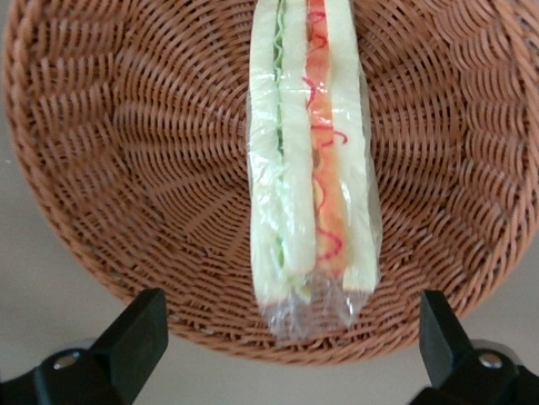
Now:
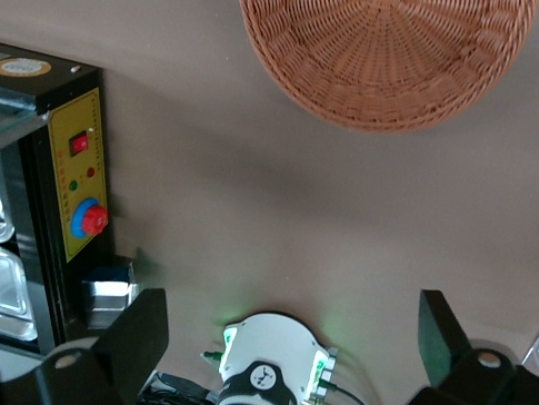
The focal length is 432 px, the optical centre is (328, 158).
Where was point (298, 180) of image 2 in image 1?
hidden
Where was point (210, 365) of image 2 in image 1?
out of view
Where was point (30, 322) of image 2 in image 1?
out of view
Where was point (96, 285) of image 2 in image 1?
out of view
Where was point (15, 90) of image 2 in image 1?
out of view
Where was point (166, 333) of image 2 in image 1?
on the gripper
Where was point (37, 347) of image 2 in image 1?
out of view
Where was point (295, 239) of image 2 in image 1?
out of view
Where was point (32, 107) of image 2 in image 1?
out of view
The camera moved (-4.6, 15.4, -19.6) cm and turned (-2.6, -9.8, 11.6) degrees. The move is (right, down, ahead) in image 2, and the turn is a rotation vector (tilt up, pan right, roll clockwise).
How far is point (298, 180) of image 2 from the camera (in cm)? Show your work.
Same point in image 1: hidden, so can't triangulate
Depth by eye ≈ 59.8 cm
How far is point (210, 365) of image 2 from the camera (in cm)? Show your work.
Same point in image 1: out of view, so can't triangulate
Depth by eye ≈ 82.0 cm
